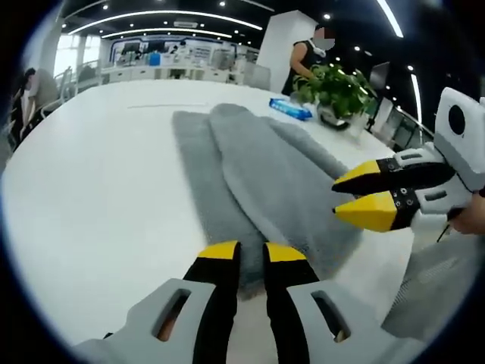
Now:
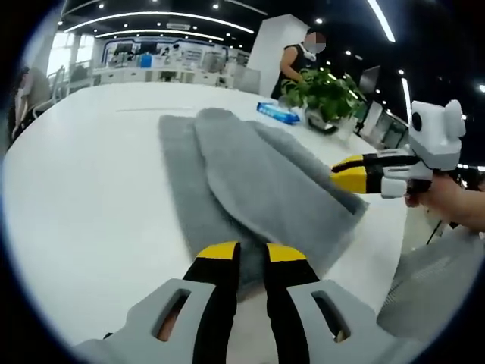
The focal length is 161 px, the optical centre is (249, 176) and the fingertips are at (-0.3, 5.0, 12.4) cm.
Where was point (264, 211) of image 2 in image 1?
[280, 208]
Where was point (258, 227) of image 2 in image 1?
[270, 225]
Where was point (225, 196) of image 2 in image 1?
[241, 192]
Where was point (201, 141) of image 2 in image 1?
[217, 136]
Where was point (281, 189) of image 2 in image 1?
[297, 185]
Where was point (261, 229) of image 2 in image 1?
[274, 227]
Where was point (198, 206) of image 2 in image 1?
[216, 201]
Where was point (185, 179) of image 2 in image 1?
[202, 174]
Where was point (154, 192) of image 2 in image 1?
[170, 187]
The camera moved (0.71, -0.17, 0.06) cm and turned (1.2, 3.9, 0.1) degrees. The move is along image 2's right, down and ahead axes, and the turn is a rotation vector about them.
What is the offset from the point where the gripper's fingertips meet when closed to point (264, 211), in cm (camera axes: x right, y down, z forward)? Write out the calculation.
Match in image 1: (280, 208)
Lens distortion: small
With the camera's turn undone = (280, 208) rotated by (-1.2, -3.9, -0.1) degrees = (269, 211)
Disparity in x = 269 - 264 = 5 px, too small to triangulate
Depth: about 15.7 cm
Right of the camera = (x - centre x) * depth / focal length = (264 - 249) * 15.7 / 161 = 1.5 cm
Down from the camera = (y - centre y) * depth / focal length = (211 - 176) * 15.7 / 161 = 3.4 cm
Offset = (right, down, depth) - fingertips = (1.5, 3.4, 15.7) - (-0.3, 5.0, 12.4) = (1.8, -1.6, 3.3) cm
If I closed now, would that point be between the fingertips? no
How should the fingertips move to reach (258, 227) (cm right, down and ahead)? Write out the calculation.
Match in image 1: (270, 225)
Lens distortion: small
With the camera's turn undone = (270, 225) rotated by (-1.2, -3.9, -0.1) degrees = (259, 228)
Disparity in x = 259 - 258 = 1 px, too small to triangulate
Depth: about 13.8 cm
Right of the camera: about 0.8 cm
Down from the camera: about 4.6 cm
Offset = (right, down, depth) - fingertips = (0.8, 4.6, 13.8) - (-0.3, 5.0, 12.4) = (1.1, -0.4, 1.4) cm
If I closed now, would that point be between the fingertips? maybe
